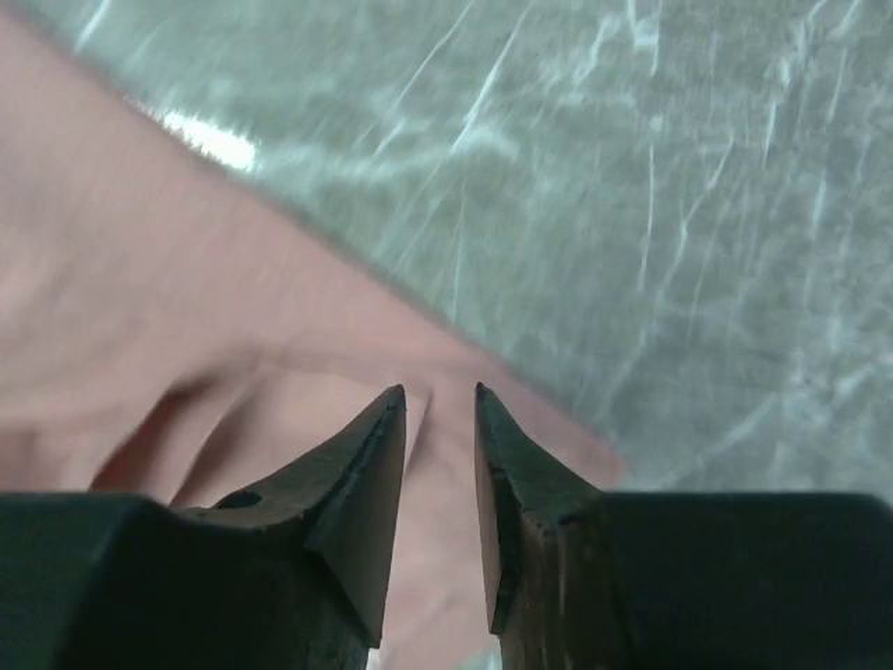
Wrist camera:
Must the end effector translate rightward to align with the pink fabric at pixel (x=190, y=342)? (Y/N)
N.

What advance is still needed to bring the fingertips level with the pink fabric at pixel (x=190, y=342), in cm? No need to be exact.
4 centimetres.

